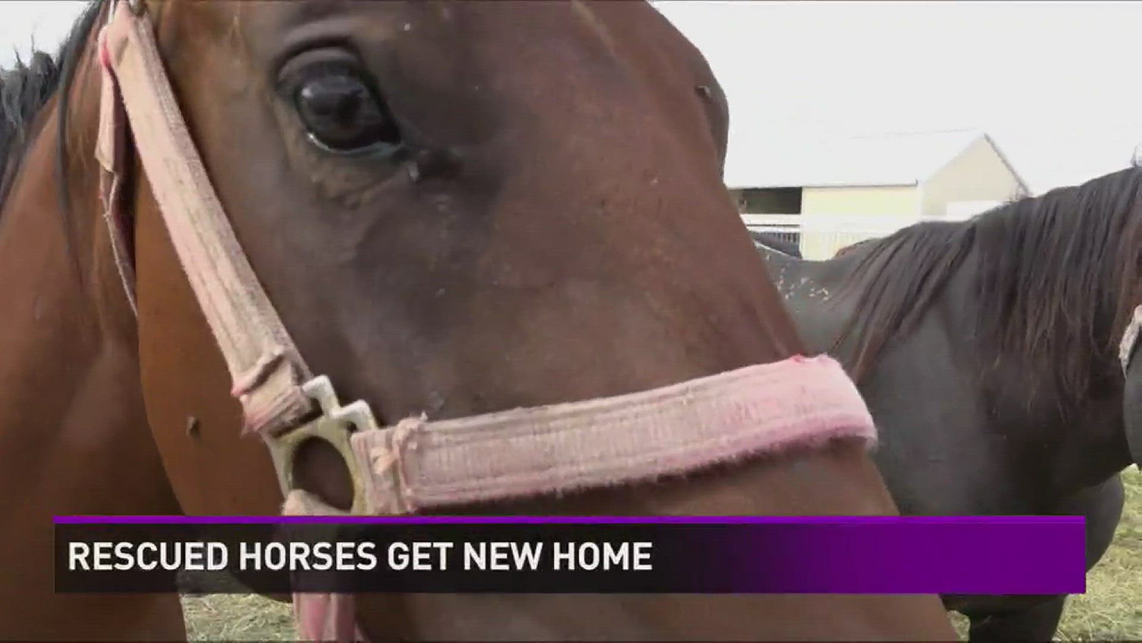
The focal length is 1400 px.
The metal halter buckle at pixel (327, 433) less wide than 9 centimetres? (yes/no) Yes
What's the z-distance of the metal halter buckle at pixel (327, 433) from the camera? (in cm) Estimated at 75.9 centimetres.
